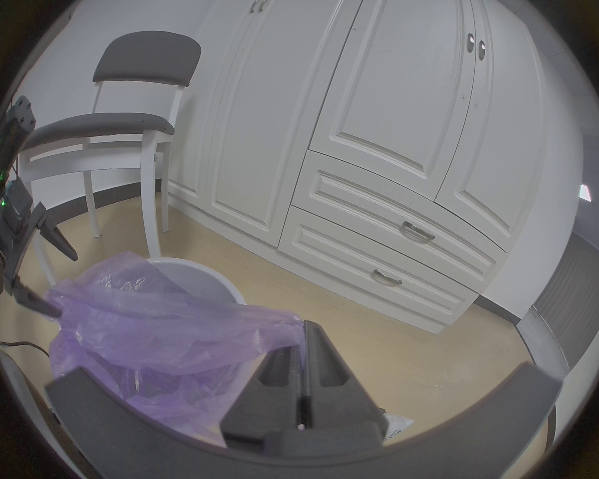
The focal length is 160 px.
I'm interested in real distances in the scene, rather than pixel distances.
The estimated distance from the point at <362, 354> to the point at <266, 257> is 0.492 m.
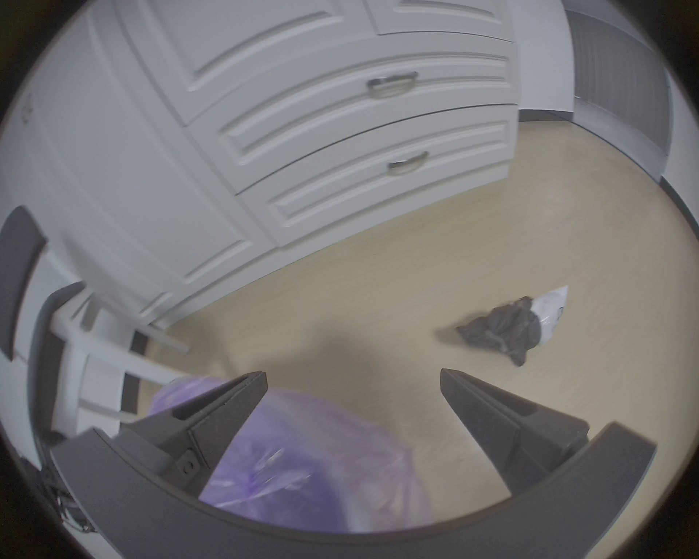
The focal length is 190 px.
The estimated distance from the point at <219, 348> to the point at <180, 289> is 0.254 m.
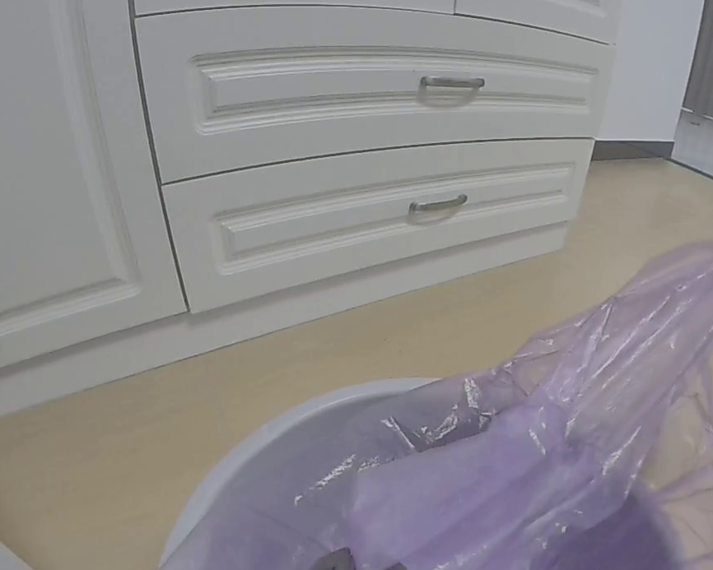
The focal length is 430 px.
The estimated distance from the point at <589, 53> to the point at <304, 203> is 0.586 m.
